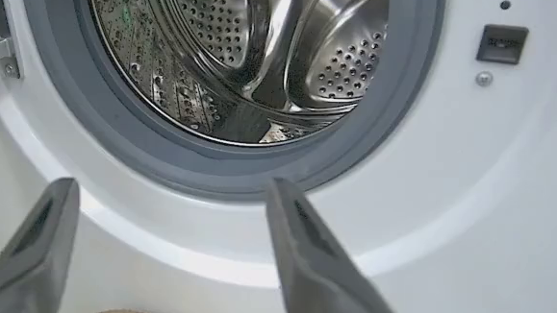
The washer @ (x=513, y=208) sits 339 mm from the camera.
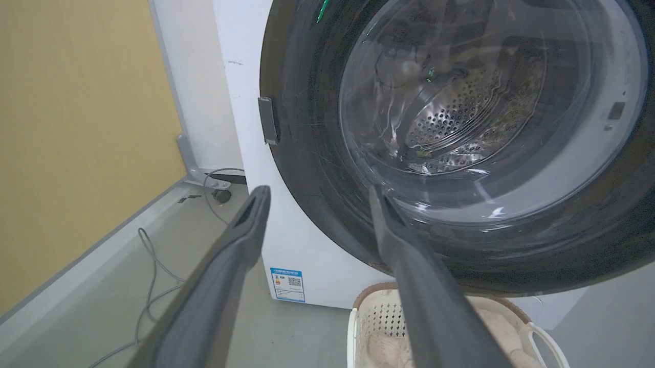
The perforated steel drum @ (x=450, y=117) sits 366 mm from the camera.
